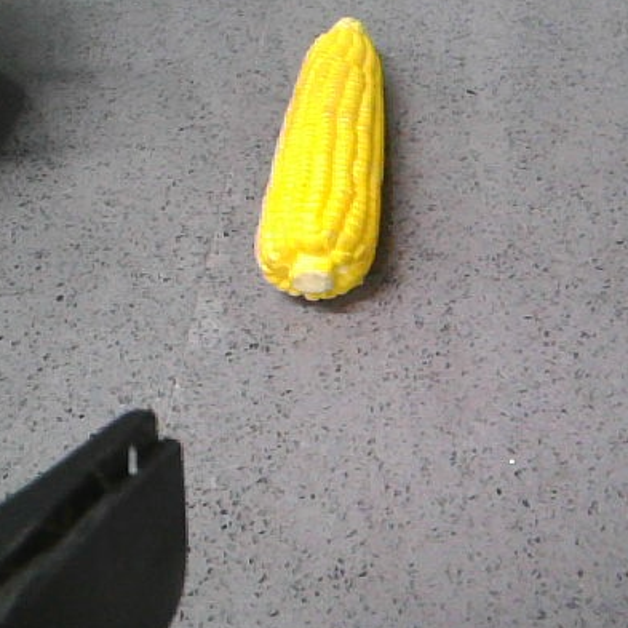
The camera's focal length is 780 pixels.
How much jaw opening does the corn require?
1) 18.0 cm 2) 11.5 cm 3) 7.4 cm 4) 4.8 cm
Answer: 4)
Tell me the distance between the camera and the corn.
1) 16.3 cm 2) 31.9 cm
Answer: 2)
